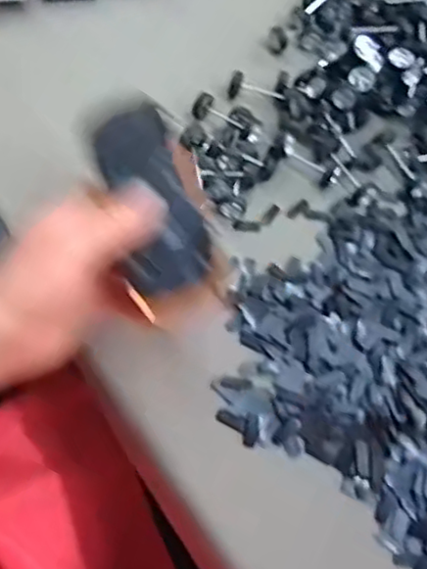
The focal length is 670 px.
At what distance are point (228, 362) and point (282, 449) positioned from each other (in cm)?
6.2

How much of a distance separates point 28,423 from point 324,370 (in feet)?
0.861

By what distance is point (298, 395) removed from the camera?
0.421m

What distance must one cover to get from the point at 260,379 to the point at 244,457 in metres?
0.049

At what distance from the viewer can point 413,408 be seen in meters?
0.419

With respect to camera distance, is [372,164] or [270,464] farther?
[372,164]

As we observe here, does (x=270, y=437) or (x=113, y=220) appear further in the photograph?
(x=270, y=437)

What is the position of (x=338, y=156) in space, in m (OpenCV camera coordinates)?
(0.092, -0.095, 0.501)

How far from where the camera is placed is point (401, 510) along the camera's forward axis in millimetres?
402

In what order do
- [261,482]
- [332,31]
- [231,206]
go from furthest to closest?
1. [332,31]
2. [231,206]
3. [261,482]

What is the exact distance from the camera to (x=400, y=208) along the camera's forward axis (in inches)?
19.33

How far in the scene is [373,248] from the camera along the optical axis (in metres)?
0.474

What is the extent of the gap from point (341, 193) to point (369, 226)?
3.2 cm

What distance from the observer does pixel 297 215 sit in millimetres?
487

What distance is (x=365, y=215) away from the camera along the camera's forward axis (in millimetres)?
490

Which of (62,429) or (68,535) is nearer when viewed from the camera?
(68,535)

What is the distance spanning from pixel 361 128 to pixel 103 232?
0.256 metres

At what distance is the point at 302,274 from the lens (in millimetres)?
460

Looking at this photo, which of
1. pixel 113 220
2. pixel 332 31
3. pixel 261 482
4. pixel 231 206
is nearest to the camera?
pixel 113 220

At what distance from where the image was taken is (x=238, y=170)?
477mm

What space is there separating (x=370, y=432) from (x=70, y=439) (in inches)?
10.25

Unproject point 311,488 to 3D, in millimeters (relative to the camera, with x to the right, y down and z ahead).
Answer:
(58, 121, 409)

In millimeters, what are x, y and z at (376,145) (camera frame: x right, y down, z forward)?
(122, -105, 510)
